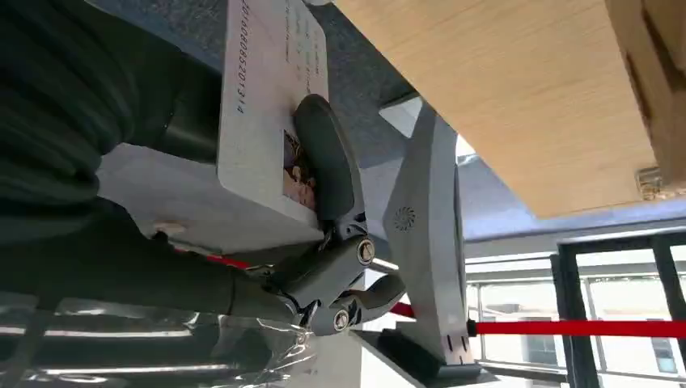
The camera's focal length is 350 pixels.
- distance from camera to point x=406, y=175: 117 cm
- more distant: point x=423, y=332 or point x=412, y=179: point x=412, y=179
- estimated depth of point x=393, y=227: 113 cm
- camera range to point x=429, y=217: 106 cm
- sensor-to-point x=436, y=187 distance: 113 cm
